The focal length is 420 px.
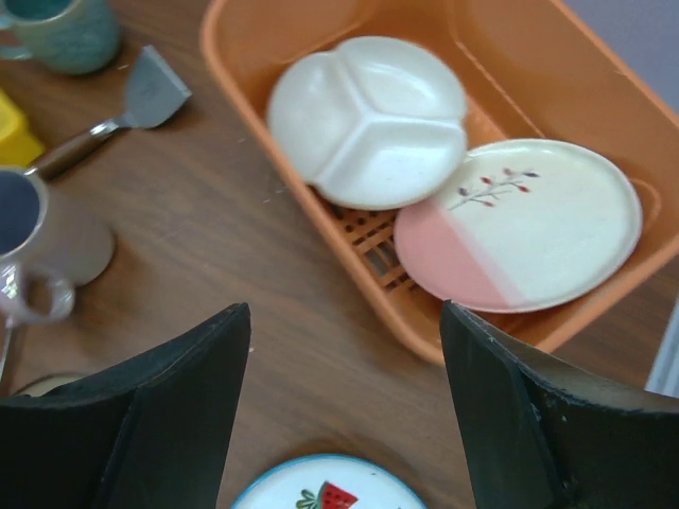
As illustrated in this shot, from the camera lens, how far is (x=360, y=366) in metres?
0.43

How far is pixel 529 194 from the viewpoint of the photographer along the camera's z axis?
0.39m

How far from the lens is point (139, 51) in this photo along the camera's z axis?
1.738 feet

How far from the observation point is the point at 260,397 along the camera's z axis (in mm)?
419

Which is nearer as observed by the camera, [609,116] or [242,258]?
[609,116]

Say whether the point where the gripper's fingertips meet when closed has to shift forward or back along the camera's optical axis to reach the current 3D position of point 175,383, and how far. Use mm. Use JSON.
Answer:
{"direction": "back", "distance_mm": 64}

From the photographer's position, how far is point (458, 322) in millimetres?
124

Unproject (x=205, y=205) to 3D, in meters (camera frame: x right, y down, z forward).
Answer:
(-0.163, -0.064, 0.474)

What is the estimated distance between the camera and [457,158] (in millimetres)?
425

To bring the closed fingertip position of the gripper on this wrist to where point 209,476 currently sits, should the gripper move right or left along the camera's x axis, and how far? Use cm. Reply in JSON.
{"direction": "left", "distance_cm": 3.4}

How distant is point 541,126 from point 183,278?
41.1cm

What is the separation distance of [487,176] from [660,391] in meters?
0.30

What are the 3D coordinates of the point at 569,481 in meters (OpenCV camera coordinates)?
(0.035, 0.035, 0.066)

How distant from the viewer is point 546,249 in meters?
0.35

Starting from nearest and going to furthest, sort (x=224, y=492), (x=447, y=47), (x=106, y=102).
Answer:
(x=224, y=492)
(x=447, y=47)
(x=106, y=102)

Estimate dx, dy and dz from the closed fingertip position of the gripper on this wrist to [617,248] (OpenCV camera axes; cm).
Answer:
(21.2, -2.8, 17.3)

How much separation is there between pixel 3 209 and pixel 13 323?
127 mm

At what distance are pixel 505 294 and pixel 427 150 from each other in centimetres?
18.1

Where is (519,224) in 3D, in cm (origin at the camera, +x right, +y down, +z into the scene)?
(15.6, -3.4, 37.8)

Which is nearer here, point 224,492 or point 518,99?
point 224,492

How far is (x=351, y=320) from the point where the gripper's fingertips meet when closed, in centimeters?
29.5

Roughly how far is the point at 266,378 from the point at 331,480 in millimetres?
117

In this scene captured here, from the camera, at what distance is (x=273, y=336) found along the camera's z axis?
43.5 cm

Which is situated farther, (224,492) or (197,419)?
(224,492)

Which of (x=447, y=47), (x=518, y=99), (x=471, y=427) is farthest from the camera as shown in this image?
(x=447, y=47)

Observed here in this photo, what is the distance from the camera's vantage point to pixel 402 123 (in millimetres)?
439

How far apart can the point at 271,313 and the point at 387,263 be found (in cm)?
13.4
